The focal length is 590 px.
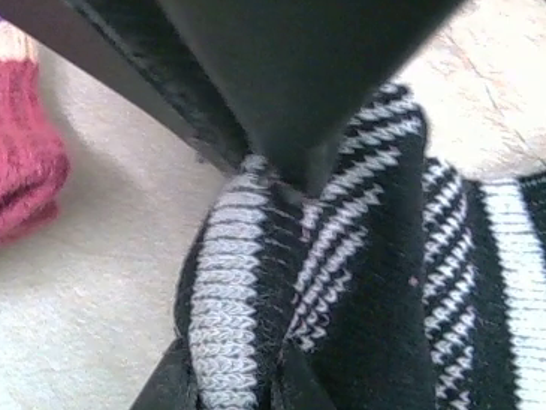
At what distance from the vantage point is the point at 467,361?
0.361ft

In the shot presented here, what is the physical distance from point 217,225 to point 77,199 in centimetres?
4.6

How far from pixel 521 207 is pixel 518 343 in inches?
1.16

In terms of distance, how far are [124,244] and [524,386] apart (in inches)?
3.03

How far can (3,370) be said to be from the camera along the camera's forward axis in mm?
99

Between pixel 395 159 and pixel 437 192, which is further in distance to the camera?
pixel 437 192

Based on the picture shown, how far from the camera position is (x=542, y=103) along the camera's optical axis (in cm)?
15.8

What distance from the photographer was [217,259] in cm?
7.7

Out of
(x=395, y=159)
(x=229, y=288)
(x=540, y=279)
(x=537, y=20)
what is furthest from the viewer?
(x=537, y=20)

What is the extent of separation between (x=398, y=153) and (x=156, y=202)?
0.049 metres

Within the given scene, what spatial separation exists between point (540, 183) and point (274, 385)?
8.2cm

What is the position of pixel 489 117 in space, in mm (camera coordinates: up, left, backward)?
(22, -54, -151)

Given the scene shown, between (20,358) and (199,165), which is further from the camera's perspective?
(199,165)

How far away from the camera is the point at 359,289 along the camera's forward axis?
0.090 meters

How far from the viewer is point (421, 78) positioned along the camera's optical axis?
14.9 cm

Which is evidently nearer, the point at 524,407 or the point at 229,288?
the point at 229,288

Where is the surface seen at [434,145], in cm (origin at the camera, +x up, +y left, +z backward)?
(1.4, -3.8, -14.3)

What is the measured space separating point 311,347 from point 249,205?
23 mm

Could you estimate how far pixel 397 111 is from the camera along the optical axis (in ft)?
0.328

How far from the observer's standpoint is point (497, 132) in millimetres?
150

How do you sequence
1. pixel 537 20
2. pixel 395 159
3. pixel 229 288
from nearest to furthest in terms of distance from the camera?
pixel 229 288, pixel 395 159, pixel 537 20

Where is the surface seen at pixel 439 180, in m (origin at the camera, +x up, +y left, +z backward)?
(0.005, -0.034, -0.123)

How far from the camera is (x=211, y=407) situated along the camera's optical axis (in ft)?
0.243
